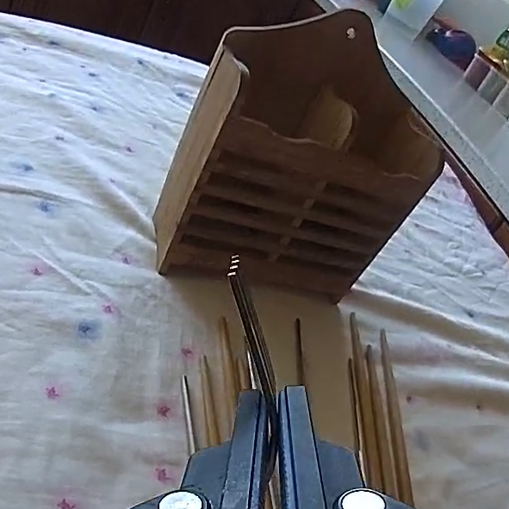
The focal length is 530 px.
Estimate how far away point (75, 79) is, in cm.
44.9
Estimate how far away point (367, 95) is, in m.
0.34
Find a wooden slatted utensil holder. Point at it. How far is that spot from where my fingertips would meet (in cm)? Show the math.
Where the fingertips would meet: at (264, 406), depth ≈ 13.1 cm
Wooden slatted utensil holder: at (302, 158), depth ≈ 29.1 cm
Forward = object depth − fingertip depth = 29.1 − 13.1 = 16.0 cm
Right of the fingertips ≈ 2.1 cm
Down from the fingertips ≈ -9.5 cm
Straight-line distance = √(forward² + right² + down²) = √(16.0² + 2.1² + (-9.5)²) = 18.7 cm
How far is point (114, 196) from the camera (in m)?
0.36
